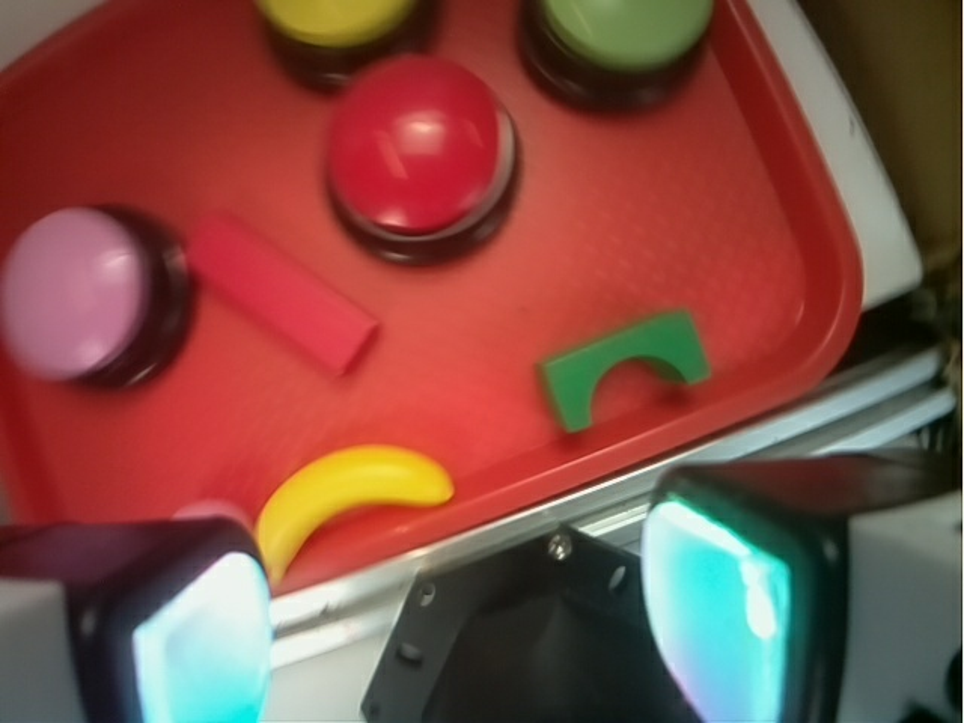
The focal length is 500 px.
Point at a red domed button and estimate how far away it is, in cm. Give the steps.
Pixel: (419, 149)
Edge pixels: (329, 140), (514, 153)
Size in pixels = sqrt((514 - 329)^2 + (153 - 140)^2) = 185 px
True size ≈ 7.6 cm
Distance from the camera = focal length * true size / size in pixels = 500 * 7.6 / 185 = 20.5 cm
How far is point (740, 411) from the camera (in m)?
0.207
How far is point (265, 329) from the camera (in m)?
0.229
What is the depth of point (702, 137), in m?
0.224
